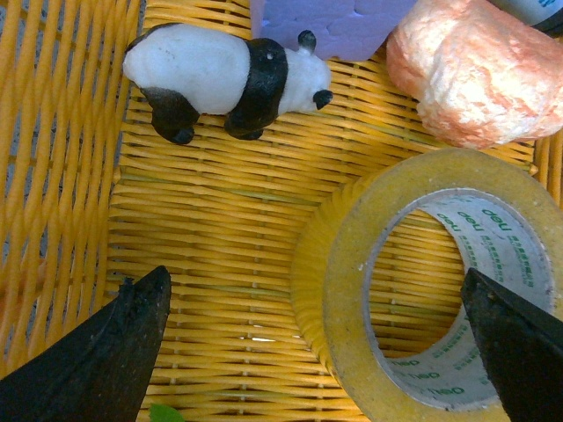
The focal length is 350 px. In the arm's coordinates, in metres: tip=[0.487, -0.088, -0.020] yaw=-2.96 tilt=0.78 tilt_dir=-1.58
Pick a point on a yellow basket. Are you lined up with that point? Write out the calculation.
Yellow basket: at (215, 208)
Where the gripper would land if it went straight down: (274, 287)
Gap right in the image ≈ -0.029 m
Gap up in the image ≈ 0.035 m
Image right, in the arm's axes = (cos(yaw), sin(yaw)) = (cos(-2.96), sin(-2.96)) = (-0.984, -0.181)
Image up, in the arm's axes = (-sin(yaw), cos(yaw)) = (0.181, -0.984)
Move = gap right × image right + gap up × image up = -0.029 × (-0.984, -0.181) + 0.035 × (0.181, -0.984) = (0.035, -0.029) m
Target = tip + move = (0.487, -0.088) + (0.035, -0.029) = (0.522, -0.117) m
Length of the move = √(0.035² + (-0.029)²) = 0.045 m
Lined up (within 0.02 m)? 0.045 ≥ 0.02, so no
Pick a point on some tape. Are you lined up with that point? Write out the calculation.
Tape: at (503, 221)
Where the gripper would land if it went straight down: (274, 287)
Gap right in the image ≈ 0.085 m
Gap up in the image ≈ 0.026 m
Image right, in the arm's axes = (cos(yaw), sin(yaw)) = (cos(-2.96), sin(-2.96)) = (-0.984, -0.181)
Image up, in the arm's axes = (-sin(yaw), cos(yaw)) = (0.181, -0.984)
Move = gap right × image right + gap up × image up = 0.085 × (-0.984, -0.181) + 0.026 × (0.181, -0.984) = (-0.079, -0.041) m
Target = tip + move = (0.487, -0.088) + (-0.079, -0.041) = (0.408, -0.129) m
Length of the move = √((-0.079)² + (-0.041)²) = 0.089 m
Lined up (within 0.02 m)? 0.089 ≥ 0.02, so no
